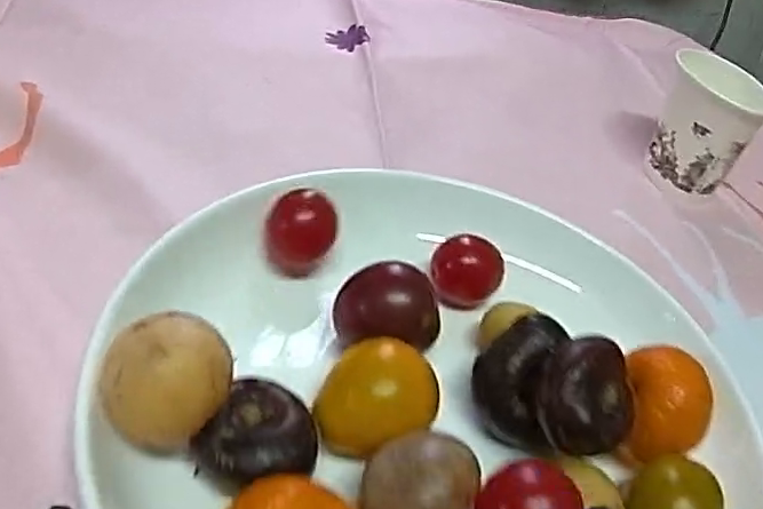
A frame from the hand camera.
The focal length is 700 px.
Check whether the smaller red fruit located at x=303, y=219 measures more than 40 millimetres from side to side. (Y/N)
N

Need the closer of the paper cup and the smaller red fruit located at x=303, y=219 to the camera. Answer in a sentence.
Measured from the camera, the closer of the paper cup and the smaller red fruit located at x=303, y=219 is the smaller red fruit.

What is the direct line distance between the paper cup located at x=716, y=105 and the smaller red fruit located at x=303, y=219? Answer in a sentence.
A string stretched from the paper cup located at x=716, y=105 to the smaller red fruit located at x=303, y=219 would measure 265 millimetres.

